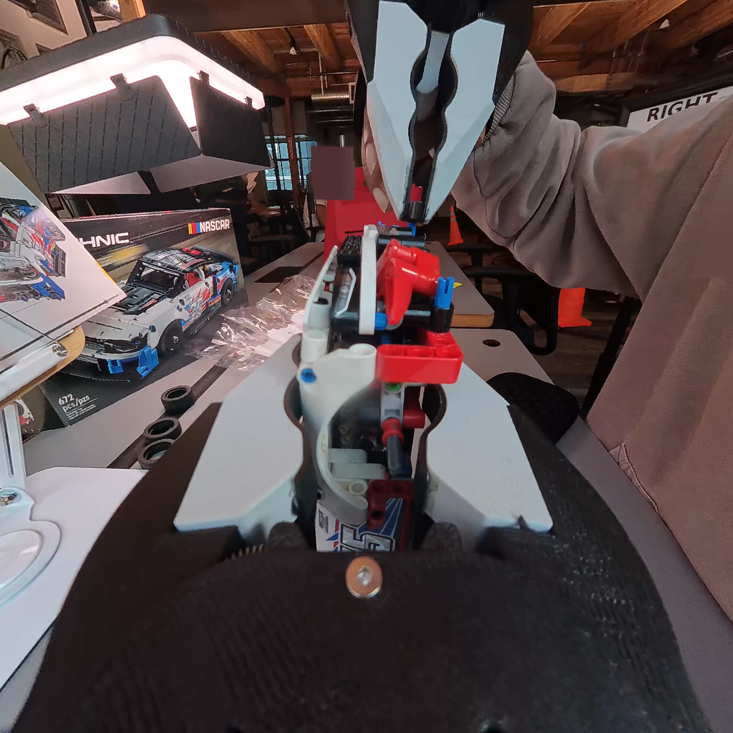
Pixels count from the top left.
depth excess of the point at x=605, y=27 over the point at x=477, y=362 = 3.94 m
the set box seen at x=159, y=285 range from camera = 0.51 m
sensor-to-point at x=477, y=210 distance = 0.34 m
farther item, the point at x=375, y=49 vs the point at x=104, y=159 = The point at x=104, y=159
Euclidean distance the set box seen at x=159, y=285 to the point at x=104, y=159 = 0.19 m
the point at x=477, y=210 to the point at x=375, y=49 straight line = 0.23 m
